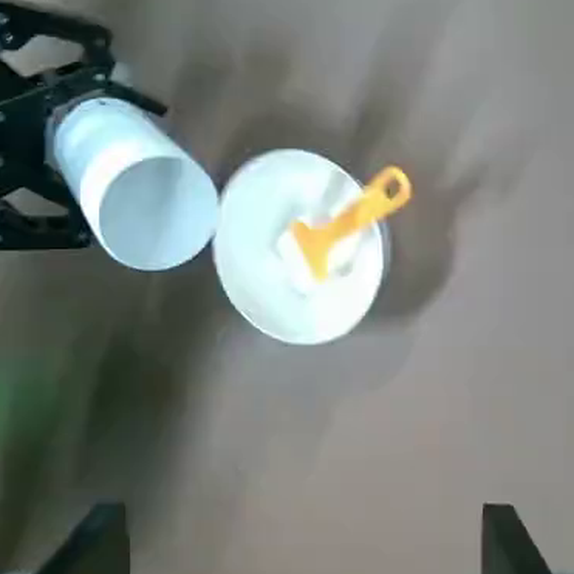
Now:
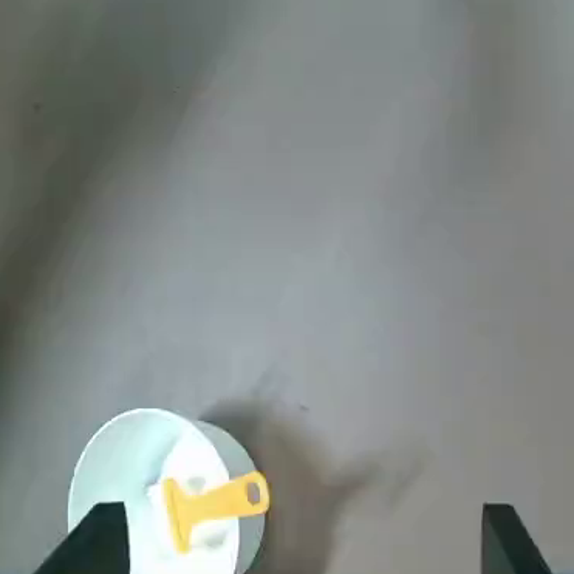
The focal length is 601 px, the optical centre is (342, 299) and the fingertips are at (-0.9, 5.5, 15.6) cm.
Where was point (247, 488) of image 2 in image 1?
[384, 187]
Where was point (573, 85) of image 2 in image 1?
out of view
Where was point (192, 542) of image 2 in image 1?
[328, 269]
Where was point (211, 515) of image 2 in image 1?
[345, 235]
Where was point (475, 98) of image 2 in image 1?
out of view
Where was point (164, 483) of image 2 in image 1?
[294, 228]
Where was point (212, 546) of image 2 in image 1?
[343, 274]
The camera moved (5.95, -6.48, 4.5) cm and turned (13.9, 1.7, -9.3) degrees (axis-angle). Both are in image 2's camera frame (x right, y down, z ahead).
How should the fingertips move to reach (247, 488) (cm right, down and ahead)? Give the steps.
Same point in image 1: (384, 187)
Lens distortion: small
Corrected for the turn = (384, 187) rotated by (-13.9, -1.7, 9.3) degrees = (371, 340)
Shift in y = 340 − 488 = -148 px
Pixels from centre = 340 − 299 = 41 px
Depth = (focal length × move down − pixels from centre × move ahead) ÷ shift = (601 × (-6.48) − 41 × 4.5) ÷ (-148) = (-3894.48 − 184.5) ÷ (-148) = -4078.98 ÷ (-148) = 27.6 cm
Right of the camera = (x − centre x) × depth ÷ focal length = (247 − 342) × 27.6 ÷ 601 = -4.4 cm
Down from the camera = (y − centre y) × depth ÷ focal length = (488 − 299) × 27.6 ÷ 601 = 8.7 cm
From the fingertips = (right, down, depth) − fingertips = (-4.4, 8.7, 27.6) − (-0.9, 5.5, 15.6) = (-3.5, 3.2, 12.0) cm
Would the fingertips close on that exact spot? no
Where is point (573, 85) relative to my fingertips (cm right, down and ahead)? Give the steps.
Same point in image 1: out of view, so can't triangulate
Depth by eye ≈ 29.5 cm
Right of the camera = (x − centre x) × depth ÷ focal length = (573 − 342) × 29.5 ÷ 601 = 11.3 cm
Down from the camera = (y − centre y) × depth ÷ focal length = (85 − 299) × 29.5 ÷ 601 = -10.5 cm
From the fingertips = (right, down, depth) − fingertips = (11.3, -10.5, 29.5) − (-0.9, 5.5, 15.6) = (12.2, -16.0, 13.9) cm
Would the fingertips close on that exact spot? no
